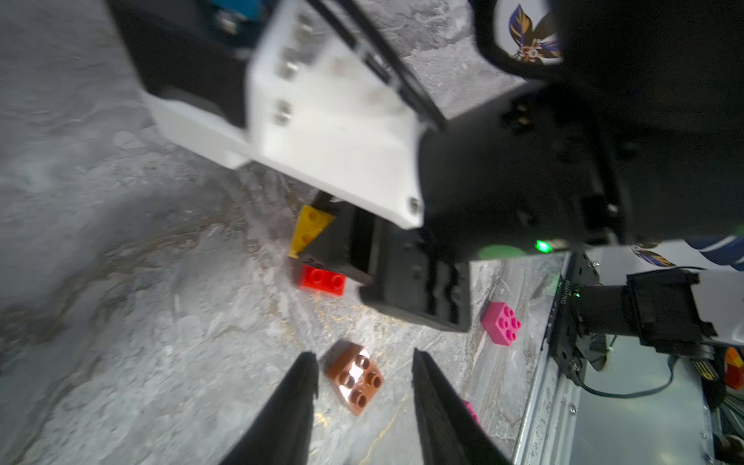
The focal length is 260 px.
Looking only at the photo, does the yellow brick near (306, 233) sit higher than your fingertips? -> yes
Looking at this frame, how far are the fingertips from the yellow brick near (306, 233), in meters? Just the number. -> 0.100
